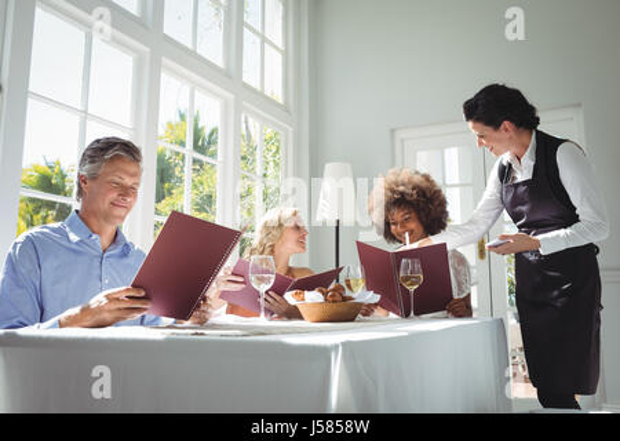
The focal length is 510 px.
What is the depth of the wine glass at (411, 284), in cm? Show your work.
Endpoints: (411, 257), (411, 317)
Actual size ≈ 17.8 cm
Apparent size = 317 - 257 = 60 px
Depth = focal length · actual size / apparent size = 510 · 17.8 / 60 = 151.3 cm
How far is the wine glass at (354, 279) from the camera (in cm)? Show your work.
Endpoints: (355, 265), (355, 293)
Actual size ≈ 8.1 cm
Apparent size = 293 - 265 = 28 px
Depth = focal length · actual size / apparent size = 510 · 8.1 / 28 = 147.5 cm
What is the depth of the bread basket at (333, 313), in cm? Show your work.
Endpoints: (296, 307), (363, 305)
Actual size ≈ 18.3 cm
Apparent size = √((363 - 296)² + (307 - 305)²) = 67 px
Depth = focal length · actual size / apparent size = 510 · 18.3 / 67 = 139.3 cm
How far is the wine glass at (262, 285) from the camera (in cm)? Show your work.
Endpoints: (262, 255), (262, 319)
Actual size ≈ 16.6 cm
Apparent size = 319 - 255 = 64 px
Depth = focal length · actual size / apparent size = 510 · 16.6 / 64 = 132.3 cm
